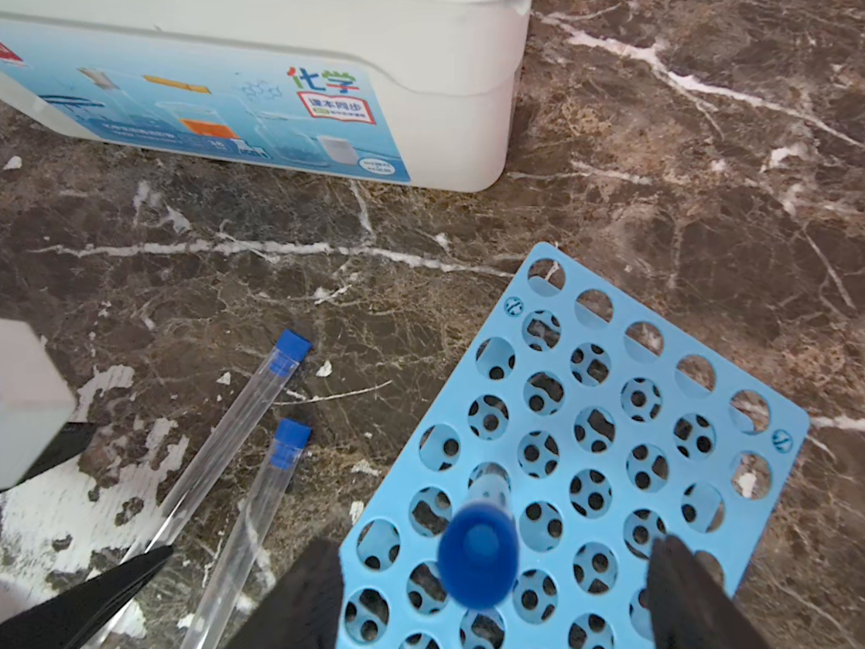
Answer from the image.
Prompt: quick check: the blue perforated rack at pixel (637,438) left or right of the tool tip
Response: Right.

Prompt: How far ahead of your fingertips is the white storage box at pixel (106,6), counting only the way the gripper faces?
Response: Roughly 13.3 centimeters.

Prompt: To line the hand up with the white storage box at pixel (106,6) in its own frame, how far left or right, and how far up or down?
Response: 12.7 centimeters to the left / 8.4 centimeters up.

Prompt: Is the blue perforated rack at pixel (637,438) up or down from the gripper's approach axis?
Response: Down.

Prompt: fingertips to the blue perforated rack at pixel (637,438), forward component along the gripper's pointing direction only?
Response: Roughly 9.2 centimeters.

